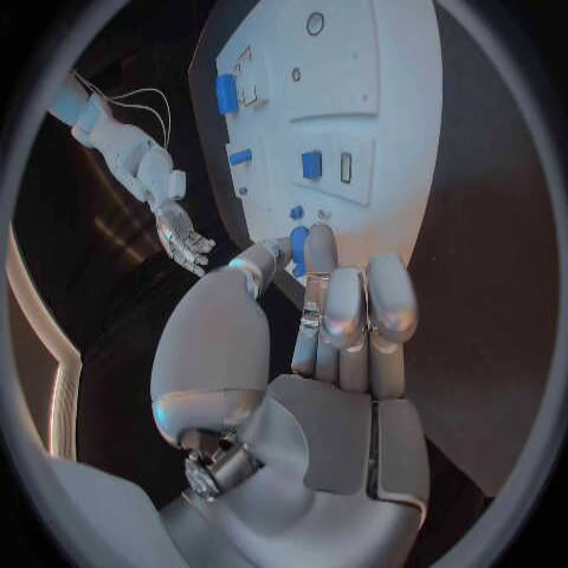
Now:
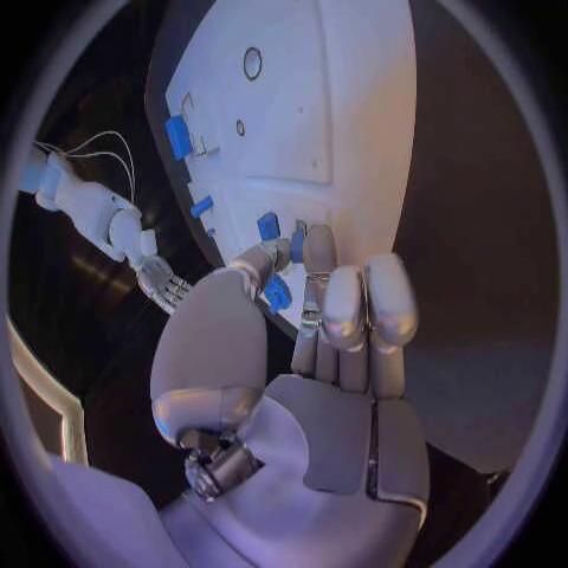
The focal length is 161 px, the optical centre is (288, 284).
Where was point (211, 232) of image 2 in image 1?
[241, 191]
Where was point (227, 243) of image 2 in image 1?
[259, 201]
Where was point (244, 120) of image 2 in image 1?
[301, 67]
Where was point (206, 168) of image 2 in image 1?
[250, 123]
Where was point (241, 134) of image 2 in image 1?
[297, 80]
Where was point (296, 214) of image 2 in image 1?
[342, 148]
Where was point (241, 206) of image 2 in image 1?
[283, 154]
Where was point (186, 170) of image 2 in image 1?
[226, 132]
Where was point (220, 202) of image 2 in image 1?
[259, 155]
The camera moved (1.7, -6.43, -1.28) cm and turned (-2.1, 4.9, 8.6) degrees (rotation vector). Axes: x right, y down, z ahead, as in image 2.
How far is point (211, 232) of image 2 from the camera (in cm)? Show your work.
Match in image 1: (241, 191)
Lens distortion: too large to triangulate
Estimated depth ≈ 30.0 cm
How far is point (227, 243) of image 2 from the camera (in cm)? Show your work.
Match in image 1: (259, 201)
Lens distortion: too large to triangulate
Estimated depth ≈ 29.6 cm
